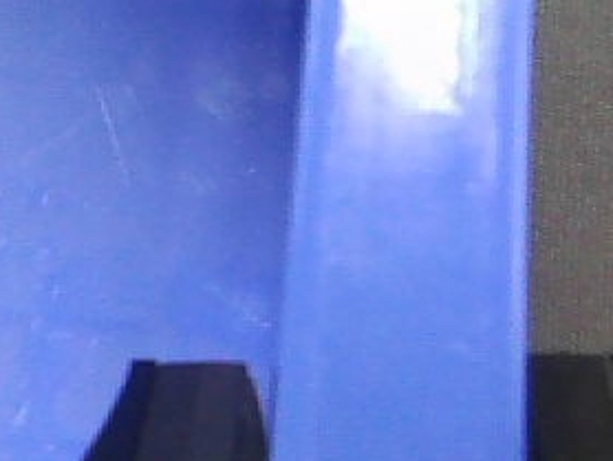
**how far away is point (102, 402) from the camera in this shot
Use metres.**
0.28 metres

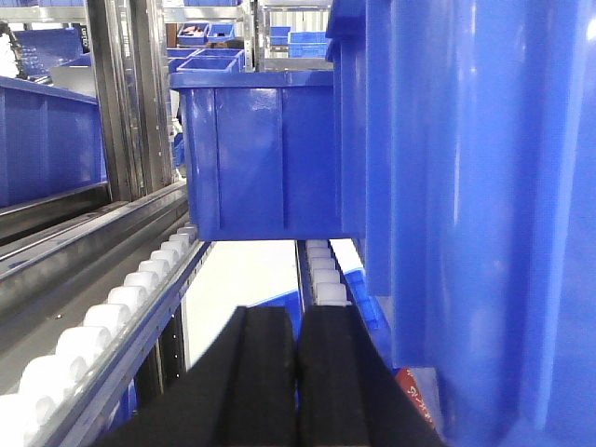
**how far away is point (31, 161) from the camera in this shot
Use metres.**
0.71 metres

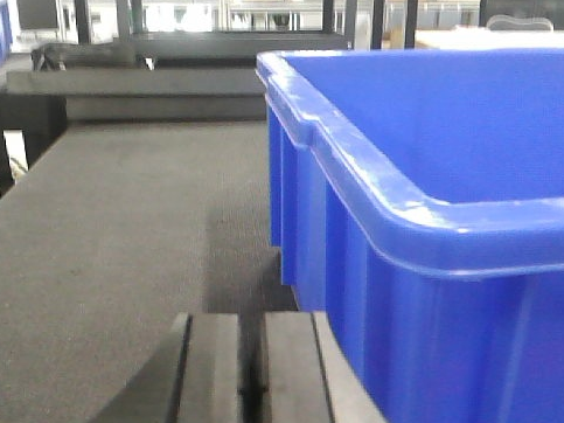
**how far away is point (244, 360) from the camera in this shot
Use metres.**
0.09 metres

